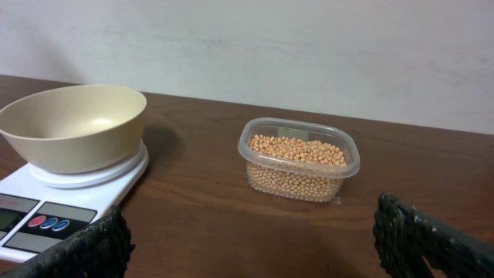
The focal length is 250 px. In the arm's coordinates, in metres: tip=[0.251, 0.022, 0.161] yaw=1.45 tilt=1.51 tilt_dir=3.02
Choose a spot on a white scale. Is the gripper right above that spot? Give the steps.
White scale: pixel (52, 203)
Where the gripper would land: below the picture
Offset right in the picture: about -0.212 m
Offset up in the picture: about 0.147 m
Picture right, in the arm's axes = (cos(yaw), sin(yaw)) = (cos(1.45), sin(1.45)) = (0.121, 0.993)
Picture up, in the arm's axes = (-sin(yaw), cos(yaw)) = (-0.993, 0.121)
Move = offset right * picture right + offset up * picture up = -0.212 * (0.121, 0.993) + 0.147 * (-0.993, 0.121) = (-0.172, -0.193) m
Goal = tip + move = (0.251, 0.022) + (-0.172, -0.193) = (0.079, -0.171) m
Length of the move = sqrt((-0.172)^2 + (-0.193)^2) = 0.259 m
Lined up (within 0.02 m)? 0.259 >= 0.02, so no
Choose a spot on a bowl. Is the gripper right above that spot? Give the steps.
Bowl: pixel (72, 127)
Where the gripper would land: below the picture
Offset right in the picture: about -0.255 m
Offset up in the picture: about 0.271 m
Picture right, in the arm's axes = (cos(yaw), sin(yaw)) = (cos(1.45), sin(1.45)) = (0.121, 0.993)
Picture up, in the arm's axes = (-sin(yaw), cos(yaw)) = (-0.993, 0.121)
Move = offset right * picture right + offset up * picture up = -0.255 * (0.121, 0.993) + 0.271 * (-0.993, 0.121) = (-0.300, -0.220) m
Goal = tip + move = (0.251, 0.022) + (-0.300, -0.220) = (-0.049, -0.198) m
Length of the move = sqrt((-0.300)^2 + (-0.220)^2) = 0.372 m
Lined up (within 0.02 m)? 0.372 >= 0.02, so no
